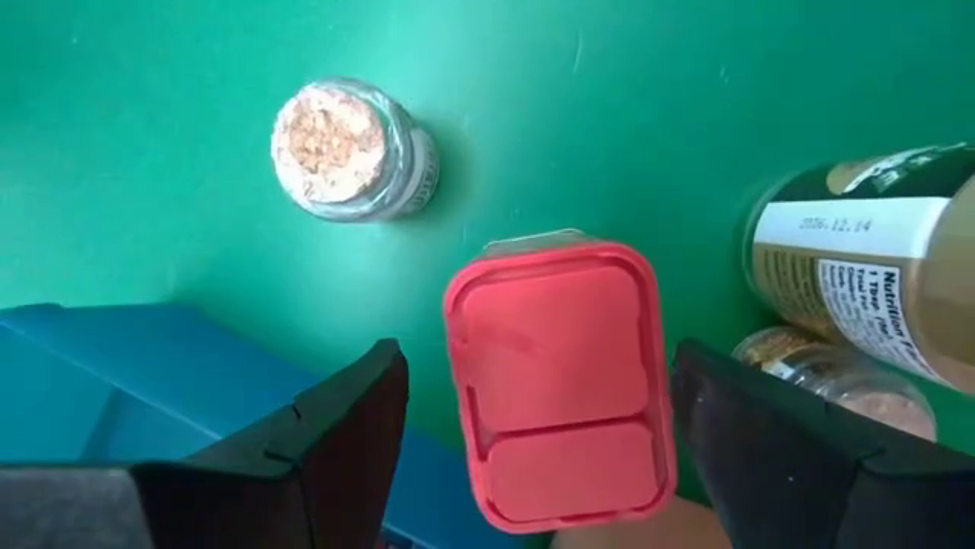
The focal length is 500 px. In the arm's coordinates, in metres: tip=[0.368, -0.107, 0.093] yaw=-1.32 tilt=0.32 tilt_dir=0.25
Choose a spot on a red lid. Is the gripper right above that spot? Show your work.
Red lid: at (550, 310)
Where the gripper would land: (537, 365)
Offset right in the image: about 0.002 m
Offset up in the image: about 0.012 m
Image right, in the arm's axes = (cos(yaw), sin(yaw)) = (cos(-1.32), sin(-1.32)) = (0.248, -0.969)
Image up, in the arm's axes = (-sin(yaw), cos(yaw)) = (0.969, 0.248)
Move = offset right * image right + offset up * image up = 0.002 * (0.248, -0.969) + 0.012 * (0.969, 0.248) = (0.012, 0.001) m
Target = tip + move = (0.368, -0.107) + (0.012, 0.001) = (0.380, -0.106) m
Distance to move = sqrt(0.012^2 + 0.001^2) = 0.012 m
Lined up (within 0.02 m)? 0.012 < 0.02, so yes
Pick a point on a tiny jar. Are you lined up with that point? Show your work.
Tiny jar: at (354, 153)
Where the gripper would land: (537, 365)
Offset right in the image: about -0.045 m
Offset up in the image: about 0.050 m
Image right, in the arm's axes = (cos(yaw), sin(yaw)) = (cos(-1.32), sin(-1.32)) = (0.248, -0.969)
Image up, in the arm's axes = (-sin(yaw), cos(yaw)) = (0.969, 0.248)
Move = offset right * image right + offset up * image up = -0.045 * (0.248, -0.969) + 0.050 * (0.969, 0.248) = (0.037, 0.056) m
Target = tip + move = (0.368, -0.107) + (0.037, 0.056) = (0.405, -0.051) m
Distance to move = sqrt(0.037^2 + 0.056^2) = 0.067 m
Lined up (within 0.02 m)? 0.067 >= 0.02, so no
